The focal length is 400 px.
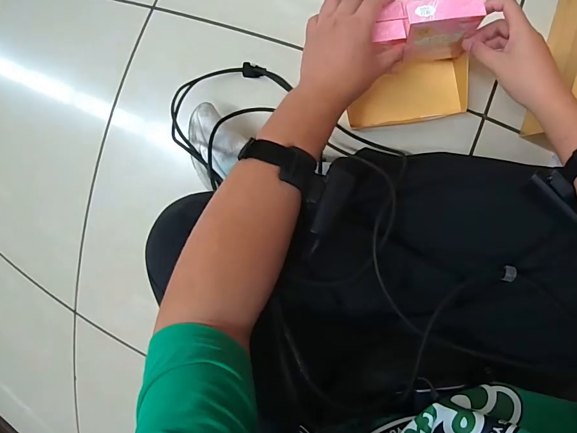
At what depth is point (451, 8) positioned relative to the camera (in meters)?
0.331

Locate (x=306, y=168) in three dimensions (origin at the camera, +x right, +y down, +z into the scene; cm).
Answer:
(1.7, -4.4, 36.4)

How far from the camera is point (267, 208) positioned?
335 mm

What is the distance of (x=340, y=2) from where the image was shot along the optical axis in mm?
379

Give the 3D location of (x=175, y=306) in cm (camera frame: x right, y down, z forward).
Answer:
(-9.8, 7.5, 32.0)

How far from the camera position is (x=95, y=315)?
737 millimetres

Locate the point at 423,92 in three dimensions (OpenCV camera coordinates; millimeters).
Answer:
(189, -179, 525)

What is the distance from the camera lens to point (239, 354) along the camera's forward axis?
0.319 meters

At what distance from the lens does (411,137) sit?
1.741 ft

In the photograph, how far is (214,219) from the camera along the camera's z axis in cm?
33.7

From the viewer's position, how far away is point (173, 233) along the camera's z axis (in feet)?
1.386

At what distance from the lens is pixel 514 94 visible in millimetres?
343
